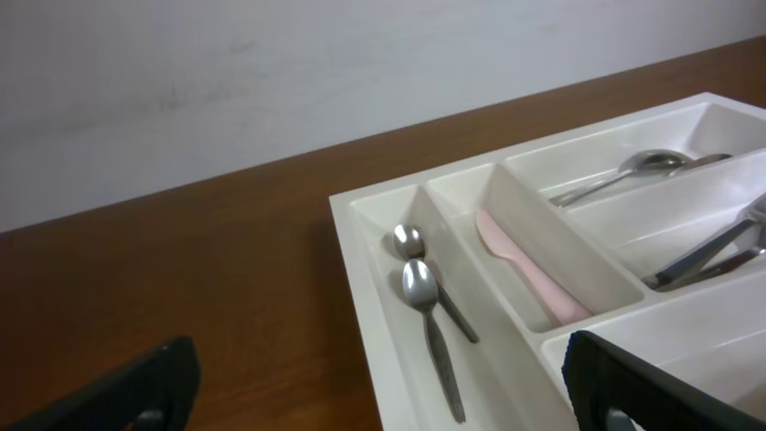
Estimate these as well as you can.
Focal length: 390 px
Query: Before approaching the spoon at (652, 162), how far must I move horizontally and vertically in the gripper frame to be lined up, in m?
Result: To line the gripper up with the spoon at (652, 162) in its own frame, it should move 0.283m to the right and 0.055m down.
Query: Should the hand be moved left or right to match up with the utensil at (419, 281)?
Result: With the gripper as reference, the utensil at (419, 281) sits to the right.
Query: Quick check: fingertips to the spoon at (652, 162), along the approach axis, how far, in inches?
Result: Projected onto the approach axis, the distance from the fingertips to the spoon at (652, 162) comes to 12.6in.
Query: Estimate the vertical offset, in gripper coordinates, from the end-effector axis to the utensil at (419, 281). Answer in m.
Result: The up/down move of the end effector in its own frame that lines it up with the utensil at (419, 281) is 0.116m down.
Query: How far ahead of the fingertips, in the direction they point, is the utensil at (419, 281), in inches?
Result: In the gripper's forward direction, the gap from the tips to the utensil at (419, 281) measures 7.5in.
